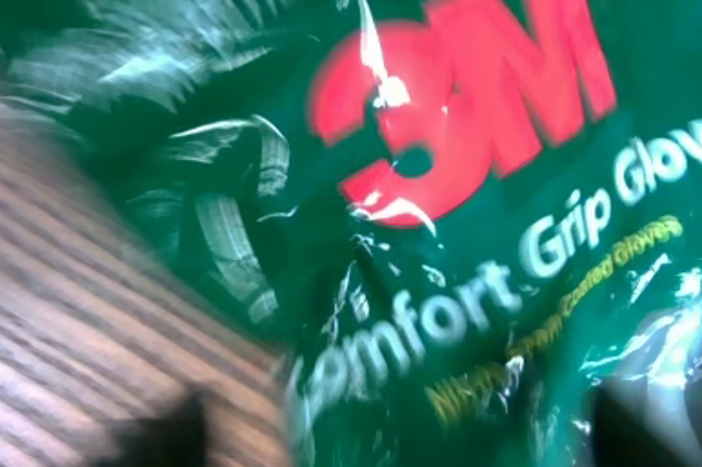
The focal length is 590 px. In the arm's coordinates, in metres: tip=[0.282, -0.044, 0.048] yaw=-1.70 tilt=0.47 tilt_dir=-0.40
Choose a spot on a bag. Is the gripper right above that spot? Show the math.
Bag: pixel (511, 149)
Going straight down, the gripper lands at: (376, 351)
Offset right in the image ≈ 0.031 m
Offset up in the image ≈ 0.046 m
Image right, in the arm's axes = (cos(yaw), sin(yaw)) = (cos(-1.70), sin(-1.70)) = (-0.129, -0.992)
Image up, in the arm's axes = (-sin(yaw), cos(yaw)) = (0.992, -0.129)
Move = offset right × image right + offset up × image up = 0.031 × (-0.129, -0.992) + 0.046 × (0.992, -0.129) = (0.042, -0.037) m
New position = tip + move = (0.282, -0.044) + (0.042, -0.037) = (0.324, -0.081) m
Distance to move = √(0.042² + (-0.037)²) = 0.056 m
Lined up (within 0.02 m)? 0.056 ≥ 0.02, so no
